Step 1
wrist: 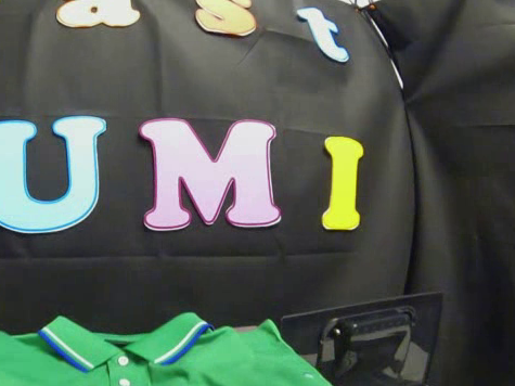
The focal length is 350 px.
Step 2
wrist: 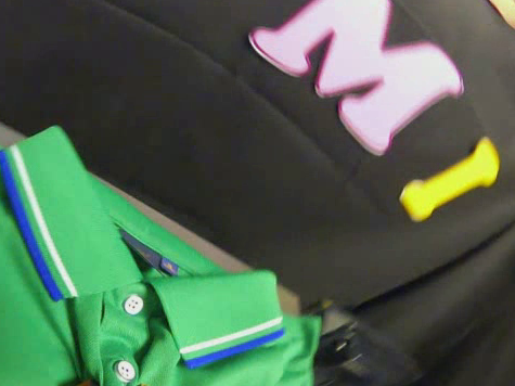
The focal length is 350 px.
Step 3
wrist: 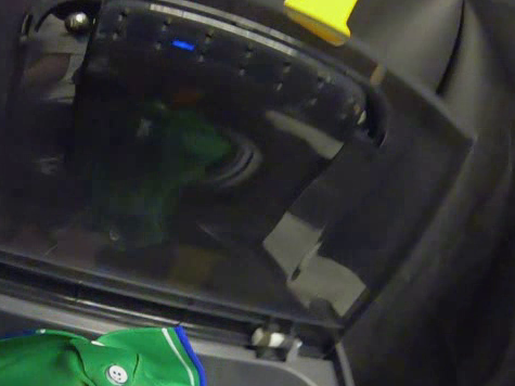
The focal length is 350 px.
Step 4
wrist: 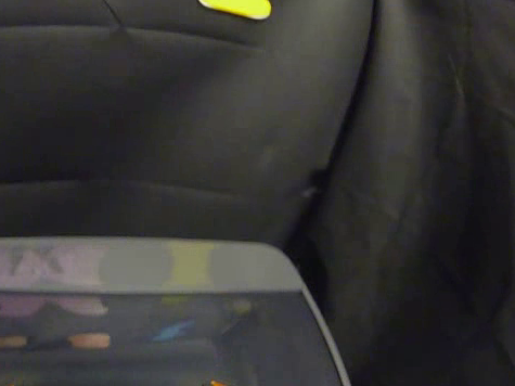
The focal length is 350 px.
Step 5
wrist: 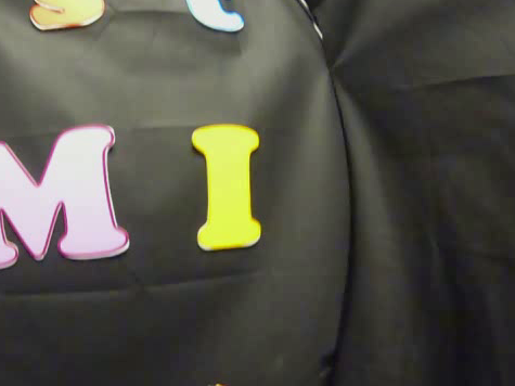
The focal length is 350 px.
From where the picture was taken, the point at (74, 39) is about 0.711 metres away.
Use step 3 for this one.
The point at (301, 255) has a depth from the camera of 0.244 metres.
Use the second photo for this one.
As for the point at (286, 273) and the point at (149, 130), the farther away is the point at (286, 273).
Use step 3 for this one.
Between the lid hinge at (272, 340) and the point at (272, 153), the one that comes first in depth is the point at (272, 153).
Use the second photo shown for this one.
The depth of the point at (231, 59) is 0.572 metres.
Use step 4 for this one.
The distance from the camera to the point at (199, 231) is 0.766 metres.
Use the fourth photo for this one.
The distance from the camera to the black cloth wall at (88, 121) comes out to 0.562 metres.
